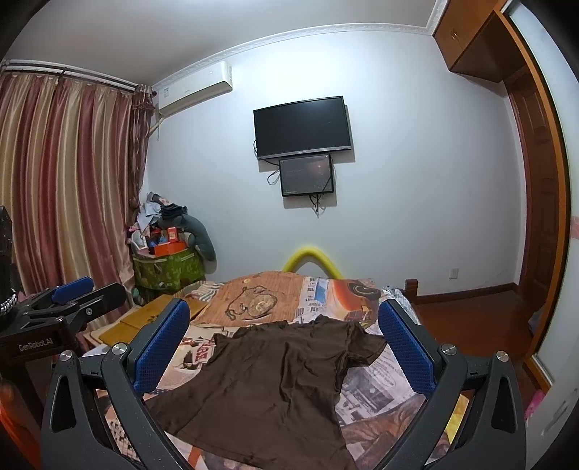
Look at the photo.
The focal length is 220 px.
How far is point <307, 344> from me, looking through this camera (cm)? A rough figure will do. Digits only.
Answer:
52
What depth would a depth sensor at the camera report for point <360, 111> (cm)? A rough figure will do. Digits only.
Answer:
145
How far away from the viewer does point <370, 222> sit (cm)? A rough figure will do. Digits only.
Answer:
160
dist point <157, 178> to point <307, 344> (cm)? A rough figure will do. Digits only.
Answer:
230
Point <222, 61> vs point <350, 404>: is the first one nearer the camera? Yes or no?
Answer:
no
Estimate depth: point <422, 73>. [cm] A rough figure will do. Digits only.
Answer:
120
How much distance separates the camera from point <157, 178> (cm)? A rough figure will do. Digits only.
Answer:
208
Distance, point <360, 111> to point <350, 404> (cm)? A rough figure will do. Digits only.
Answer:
178
